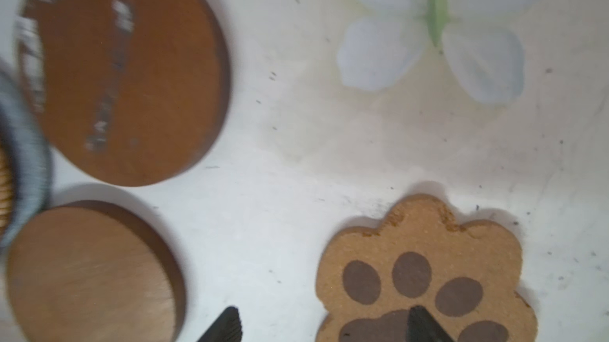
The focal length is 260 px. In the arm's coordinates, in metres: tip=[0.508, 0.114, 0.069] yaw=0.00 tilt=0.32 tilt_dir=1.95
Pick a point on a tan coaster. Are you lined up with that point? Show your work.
Tan coaster: pixel (431, 262)
Going straight down, the gripper lands at: (331, 256)
Error right in the image ≈ 0.051 m
Error up in the image ≈ 0.000 m
Image right, in the arm's axes = (cos(yaw), sin(yaw)) = (cos(0.00), sin(0.00)) = (1.000, 0.000)
Image up, in the arm's axes = (-sin(yaw), cos(yaw)) = (0.000, 1.000)
Move = error right · image right + error up · image up = 0.051 · (1.000, 0.000) + 0.000 · (0.000, 1.000) = (0.051, 0.000) m
Target = tip + move = (0.508, 0.114) + (0.051, 0.000) = (0.559, 0.114) m
Length of the move = √(0.051² + 0.000²) = 0.051 m
Lined up (within 0.02 m)? 0.051 ≥ 0.02, so no
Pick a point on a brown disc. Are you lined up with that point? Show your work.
Brown disc: pixel (123, 63)
Going straight down, the gripper lands at: (331, 256)
Error right in the image ≈ -0.104 m
Error up in the image ≈ 0.094 m
Image right, in the arm's axes = (cos(yaw), sin(yaw)) = (cos(0.00), sin(0.00)) = (1.000, 0.000)
Image up, in the arm's axes = (-sin(yaw), cos(yaw)) = (0.000, 1.000)
Move = error right · image right + error up · image up = -0.104 · (1.000, 0.000) + 0.094 · (0.000, 1.000) = (-0.104, 0.094) m
Target = tip + move = (0.508, 0.114) + (-0.104, 0.094) = (0.404, 0.208) m
Length of the move = √((-0.104)² + 0.094²) = 0.140 m
Lined up (within 0.02 m)? 0.140 ≥ 0.02, so no
